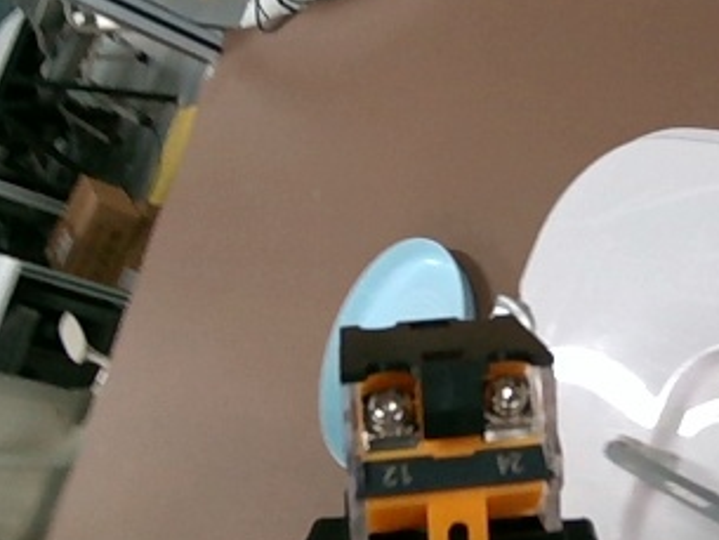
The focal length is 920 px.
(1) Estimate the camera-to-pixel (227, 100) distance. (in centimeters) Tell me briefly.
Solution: 129.1 centimeters from the camera.
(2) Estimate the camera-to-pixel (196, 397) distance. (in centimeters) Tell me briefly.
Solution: 105.1 centimeters from the camera.
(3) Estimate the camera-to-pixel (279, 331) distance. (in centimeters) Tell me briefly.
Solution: 92.8 centimeters from the camera.
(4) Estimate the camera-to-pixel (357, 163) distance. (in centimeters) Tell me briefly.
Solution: 89.5 centimeters from the camera.
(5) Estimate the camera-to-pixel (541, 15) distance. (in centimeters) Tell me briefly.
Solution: 70.4 centimeters from the camera.
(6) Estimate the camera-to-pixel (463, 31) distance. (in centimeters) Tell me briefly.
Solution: 80.0 centimeters from the camera.
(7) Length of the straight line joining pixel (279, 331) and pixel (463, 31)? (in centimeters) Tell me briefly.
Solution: My estimate is 34.4 centimeters.
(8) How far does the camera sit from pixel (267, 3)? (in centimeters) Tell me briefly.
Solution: It's 127.2 centimeters away.
